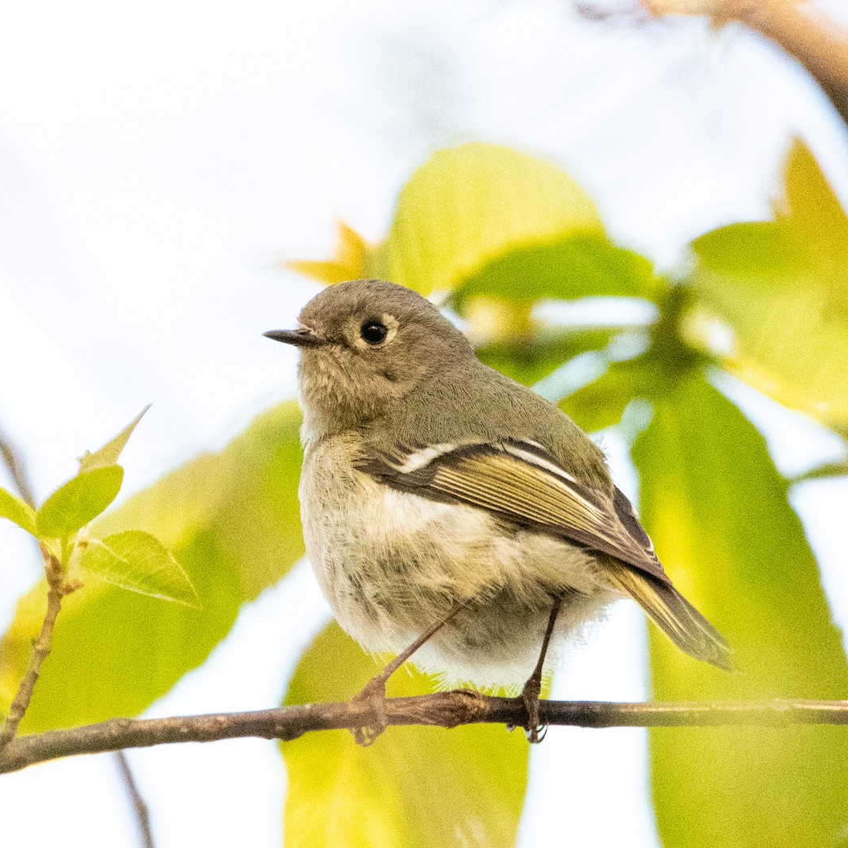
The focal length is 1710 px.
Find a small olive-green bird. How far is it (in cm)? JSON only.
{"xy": [459, 500], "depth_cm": 30.3}
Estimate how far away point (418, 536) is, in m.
0.302
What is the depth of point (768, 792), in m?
0.225
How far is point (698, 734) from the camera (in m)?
0.236
